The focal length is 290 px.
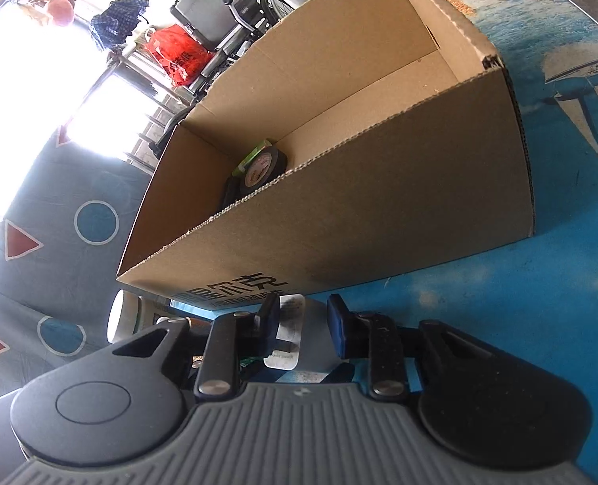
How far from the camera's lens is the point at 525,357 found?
106 millimetres

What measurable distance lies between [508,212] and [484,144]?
0.051m

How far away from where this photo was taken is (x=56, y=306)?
2.992 ft

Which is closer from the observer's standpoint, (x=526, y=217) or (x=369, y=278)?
(x=526, y=217)

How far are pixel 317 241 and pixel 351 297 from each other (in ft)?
0.241

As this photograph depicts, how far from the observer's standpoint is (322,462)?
0.127 feet

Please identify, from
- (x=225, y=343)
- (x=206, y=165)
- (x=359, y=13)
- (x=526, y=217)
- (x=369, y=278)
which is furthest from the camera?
(x=206, y=165)

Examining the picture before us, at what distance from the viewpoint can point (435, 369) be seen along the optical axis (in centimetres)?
6.7

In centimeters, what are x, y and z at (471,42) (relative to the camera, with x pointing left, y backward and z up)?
(-4.8, -5.8, 5.5)

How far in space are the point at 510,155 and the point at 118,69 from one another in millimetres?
2023

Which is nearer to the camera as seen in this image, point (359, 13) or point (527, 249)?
point (527, 249)

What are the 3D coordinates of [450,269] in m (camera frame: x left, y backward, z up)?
(-0.087, -0.156, -0.016)

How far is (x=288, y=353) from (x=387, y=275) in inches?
3.13

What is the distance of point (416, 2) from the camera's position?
15.6cm

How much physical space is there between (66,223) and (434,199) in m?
1.428

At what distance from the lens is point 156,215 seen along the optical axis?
0.973ft

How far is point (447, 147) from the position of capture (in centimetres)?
8.0

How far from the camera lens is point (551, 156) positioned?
4.98 inches

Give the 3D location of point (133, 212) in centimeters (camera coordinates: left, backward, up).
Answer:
(81.0, -129.7, 14.0)

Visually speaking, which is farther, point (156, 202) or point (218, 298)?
point (156, 202)

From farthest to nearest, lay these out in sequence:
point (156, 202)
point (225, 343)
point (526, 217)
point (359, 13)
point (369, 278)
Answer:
point (156, 202) → point (359, 13) → point (369, 278) → point (526, 217) → point (225, 343)

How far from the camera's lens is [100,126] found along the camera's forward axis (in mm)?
1273

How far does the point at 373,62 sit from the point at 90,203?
1.369 m
